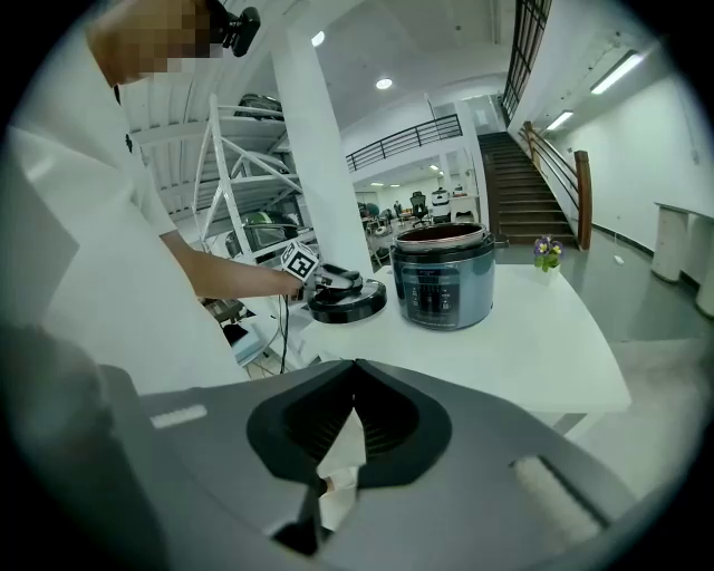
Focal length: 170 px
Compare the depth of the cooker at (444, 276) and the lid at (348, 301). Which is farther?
The lid.
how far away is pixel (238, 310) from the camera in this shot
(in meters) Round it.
1.31 m.
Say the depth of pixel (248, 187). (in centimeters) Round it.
87 cm.
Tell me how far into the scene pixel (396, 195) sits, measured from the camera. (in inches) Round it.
289 in.
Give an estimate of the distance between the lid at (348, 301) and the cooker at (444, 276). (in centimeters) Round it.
24 cm.
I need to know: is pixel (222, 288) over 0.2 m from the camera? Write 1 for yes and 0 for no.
1
